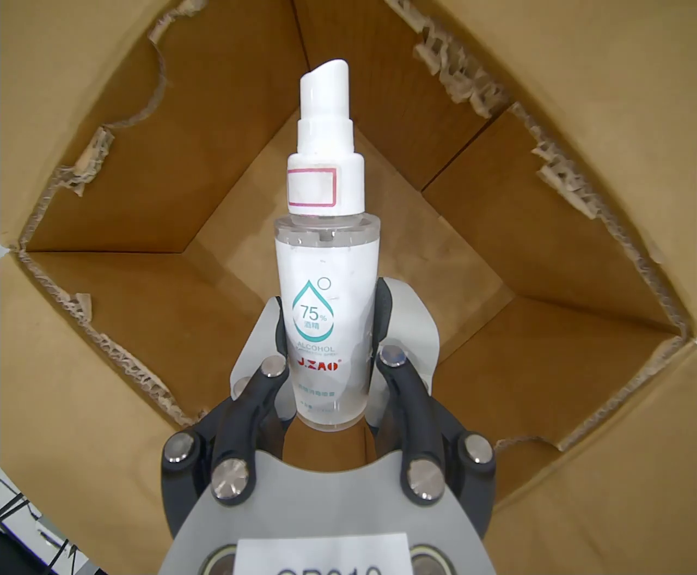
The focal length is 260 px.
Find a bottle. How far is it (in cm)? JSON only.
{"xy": [328, 244], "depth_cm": 8.5}
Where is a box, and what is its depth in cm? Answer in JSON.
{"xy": [555, 310], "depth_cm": 20.7}
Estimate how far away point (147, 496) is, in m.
0.141
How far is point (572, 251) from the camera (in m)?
0.139
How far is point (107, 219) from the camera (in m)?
0.171
